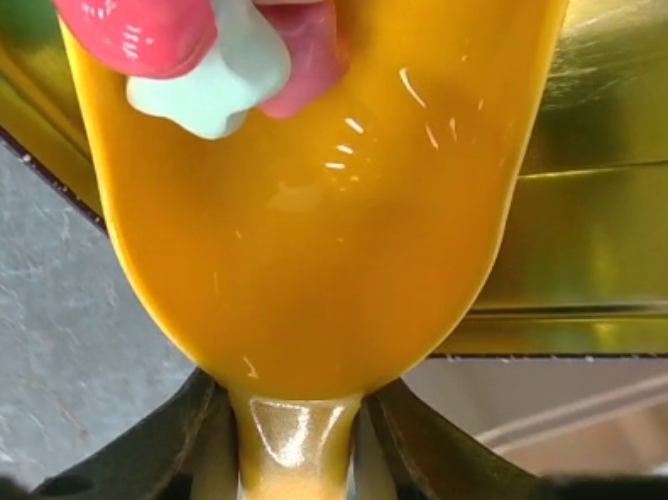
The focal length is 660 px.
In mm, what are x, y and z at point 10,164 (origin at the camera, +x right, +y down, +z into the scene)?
(-79, -21, 158)

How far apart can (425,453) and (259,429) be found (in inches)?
1.35

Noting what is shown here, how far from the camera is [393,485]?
0.08m

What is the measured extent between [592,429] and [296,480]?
40.7cm

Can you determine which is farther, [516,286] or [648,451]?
[648,451]

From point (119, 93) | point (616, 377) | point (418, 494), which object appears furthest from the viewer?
point (616, 377)

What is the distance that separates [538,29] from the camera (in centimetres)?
9.1

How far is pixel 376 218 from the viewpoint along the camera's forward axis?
0.12 metres

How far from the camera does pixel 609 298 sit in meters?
0.15

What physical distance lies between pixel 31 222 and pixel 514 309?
0.13 m

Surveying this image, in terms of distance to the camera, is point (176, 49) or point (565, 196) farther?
point (565, 196)

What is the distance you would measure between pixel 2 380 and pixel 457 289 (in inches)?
7.54

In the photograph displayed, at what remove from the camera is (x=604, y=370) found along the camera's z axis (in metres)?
0.29

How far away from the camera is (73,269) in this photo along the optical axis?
196mm

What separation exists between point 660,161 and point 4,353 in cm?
20.7

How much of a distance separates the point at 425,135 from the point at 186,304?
0.05 meters

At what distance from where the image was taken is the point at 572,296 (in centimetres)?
15.4

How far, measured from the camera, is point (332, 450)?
4.51 inches

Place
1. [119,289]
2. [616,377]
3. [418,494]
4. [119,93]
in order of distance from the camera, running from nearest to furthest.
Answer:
[418,494]
[119,93]
[119,289]
[616,377]

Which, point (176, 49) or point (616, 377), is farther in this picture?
point (616, 377)

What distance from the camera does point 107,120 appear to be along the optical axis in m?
0.09

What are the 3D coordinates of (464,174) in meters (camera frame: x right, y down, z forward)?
(0.021, -0.012, 0.107)

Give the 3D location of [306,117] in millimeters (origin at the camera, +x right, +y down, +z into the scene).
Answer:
(-5, -23, 114)
